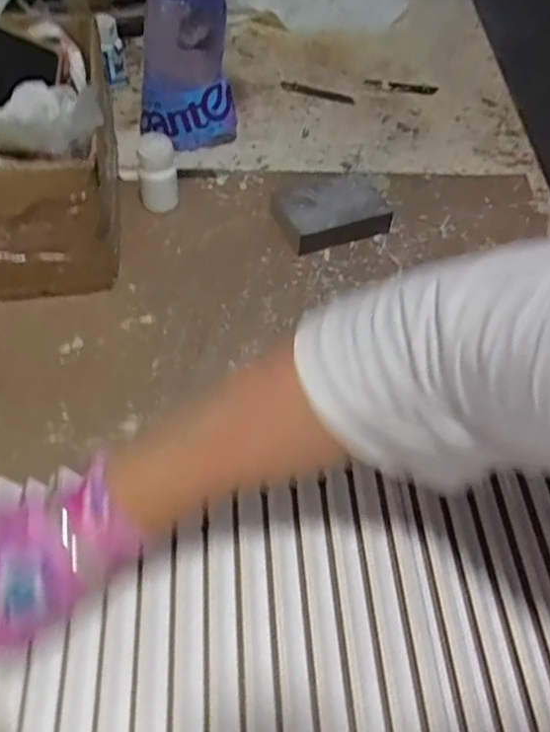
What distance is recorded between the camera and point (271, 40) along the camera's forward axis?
3.043ft

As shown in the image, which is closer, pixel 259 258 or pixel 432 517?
pixel 432 517

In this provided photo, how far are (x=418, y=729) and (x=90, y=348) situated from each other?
1.232 ft

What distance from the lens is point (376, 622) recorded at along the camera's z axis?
1.178 ft

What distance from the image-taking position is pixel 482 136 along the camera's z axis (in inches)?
29.29

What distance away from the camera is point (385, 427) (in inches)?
11.78

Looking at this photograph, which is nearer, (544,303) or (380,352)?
(544,303)

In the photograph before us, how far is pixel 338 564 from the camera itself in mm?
375

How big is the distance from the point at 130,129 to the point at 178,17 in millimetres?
166

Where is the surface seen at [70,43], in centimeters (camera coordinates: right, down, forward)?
(-20.1, -31.3, 62.3)

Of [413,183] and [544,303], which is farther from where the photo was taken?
[413,183]

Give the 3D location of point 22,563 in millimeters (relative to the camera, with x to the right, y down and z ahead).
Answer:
(-131, 103, 301)

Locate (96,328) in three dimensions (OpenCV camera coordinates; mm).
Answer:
(-157, -32, 531)

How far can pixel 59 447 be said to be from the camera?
457mm

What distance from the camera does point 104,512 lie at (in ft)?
1.022

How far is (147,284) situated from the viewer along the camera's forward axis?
580 millimetres

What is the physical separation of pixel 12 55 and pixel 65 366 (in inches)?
12.25

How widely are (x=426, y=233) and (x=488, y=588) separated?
37.6 centimetres

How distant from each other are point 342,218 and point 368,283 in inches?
2.63

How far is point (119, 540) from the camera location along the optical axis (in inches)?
12.39

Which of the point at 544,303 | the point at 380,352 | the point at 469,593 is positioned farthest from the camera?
the point at 469,593

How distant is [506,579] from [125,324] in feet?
1.201

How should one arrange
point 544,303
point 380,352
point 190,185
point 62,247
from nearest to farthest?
1. point 544,303
2. point 380,352
3. point 62,247
4. point 190,185
